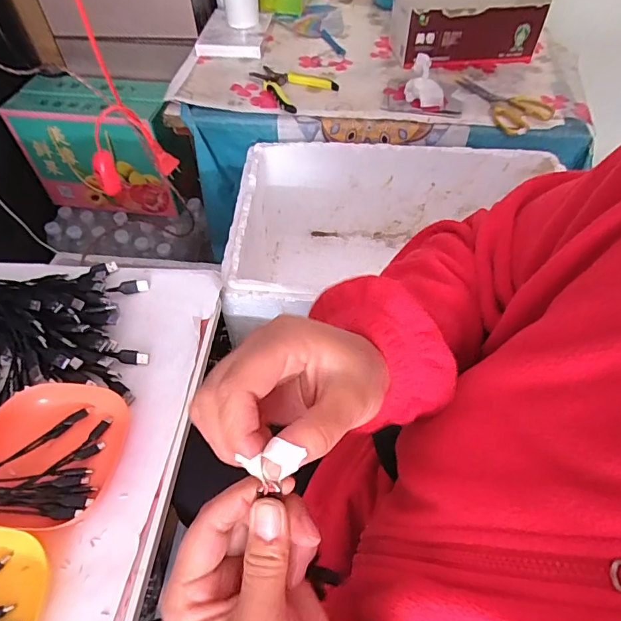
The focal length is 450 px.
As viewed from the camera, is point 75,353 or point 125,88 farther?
point 125,88

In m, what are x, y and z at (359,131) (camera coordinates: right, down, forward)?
(0.082, -0.295, 0.785)

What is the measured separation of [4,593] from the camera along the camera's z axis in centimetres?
35.8

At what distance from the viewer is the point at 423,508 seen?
0.854 ft

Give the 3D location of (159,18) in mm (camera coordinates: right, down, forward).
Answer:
(-296, -566, 939)

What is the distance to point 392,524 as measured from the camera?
287 millimetres

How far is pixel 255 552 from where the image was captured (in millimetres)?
198

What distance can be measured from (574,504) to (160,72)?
113.0cm

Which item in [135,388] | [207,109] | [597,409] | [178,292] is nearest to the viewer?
[597,409]

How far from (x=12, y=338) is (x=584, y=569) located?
559 mm

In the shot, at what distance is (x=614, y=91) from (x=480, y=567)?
6.238 feet

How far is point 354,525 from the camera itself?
1.335ft

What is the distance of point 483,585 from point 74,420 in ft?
1.34

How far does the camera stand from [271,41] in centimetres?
96.1

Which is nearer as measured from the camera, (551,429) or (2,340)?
(551,429)

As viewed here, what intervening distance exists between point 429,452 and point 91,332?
0.40m

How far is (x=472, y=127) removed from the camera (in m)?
0.78

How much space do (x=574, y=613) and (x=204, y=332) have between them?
44.0 centimetres

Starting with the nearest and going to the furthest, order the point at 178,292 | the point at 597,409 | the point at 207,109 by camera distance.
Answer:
the point at 597,409, the point at 178,292, the point at 207,109

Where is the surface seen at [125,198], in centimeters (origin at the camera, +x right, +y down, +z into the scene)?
(-43.8, -25.8, 109.6)

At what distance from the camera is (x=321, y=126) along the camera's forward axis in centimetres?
78.6

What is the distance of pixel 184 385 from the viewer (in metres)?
0.48
